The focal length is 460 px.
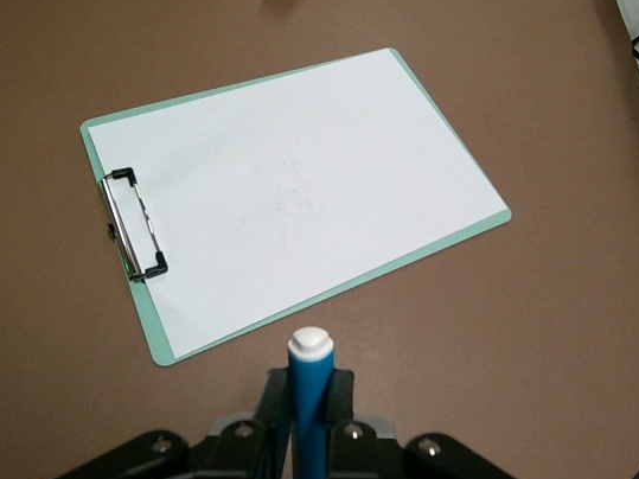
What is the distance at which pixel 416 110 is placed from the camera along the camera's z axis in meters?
0.436

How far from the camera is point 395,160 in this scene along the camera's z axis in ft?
1.331

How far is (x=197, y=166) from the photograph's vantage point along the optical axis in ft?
1.251

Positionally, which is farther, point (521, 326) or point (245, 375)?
point (521, 326)

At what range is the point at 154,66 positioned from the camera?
428mm

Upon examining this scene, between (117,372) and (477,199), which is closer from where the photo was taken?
(117,372)

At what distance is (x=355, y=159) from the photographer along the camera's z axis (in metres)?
0.401

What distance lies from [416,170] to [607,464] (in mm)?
264

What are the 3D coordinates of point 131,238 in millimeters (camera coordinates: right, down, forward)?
(-138, 0, 343)

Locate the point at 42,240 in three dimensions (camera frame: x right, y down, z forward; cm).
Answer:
(-20.1, 0.0, 34.1)

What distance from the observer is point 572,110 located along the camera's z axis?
463 mm

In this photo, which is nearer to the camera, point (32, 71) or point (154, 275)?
point (154, 275)

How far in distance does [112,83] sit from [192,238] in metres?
0.176

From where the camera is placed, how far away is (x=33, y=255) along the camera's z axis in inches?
13.21

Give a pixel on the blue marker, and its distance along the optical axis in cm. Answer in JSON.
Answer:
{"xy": [311, 397], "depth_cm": 15.2}

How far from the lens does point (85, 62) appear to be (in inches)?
16.61

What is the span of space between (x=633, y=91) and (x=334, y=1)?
1.141ft

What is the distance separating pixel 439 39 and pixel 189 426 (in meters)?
0.443
